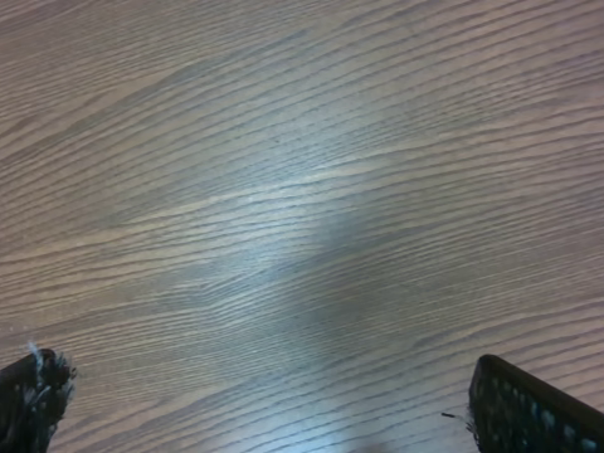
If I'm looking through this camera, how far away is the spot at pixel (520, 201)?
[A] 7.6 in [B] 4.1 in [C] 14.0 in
[C]

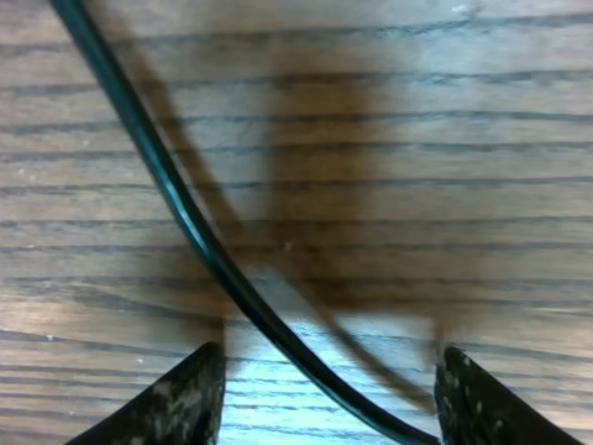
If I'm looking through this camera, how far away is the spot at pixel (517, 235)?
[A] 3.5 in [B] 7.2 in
[A]

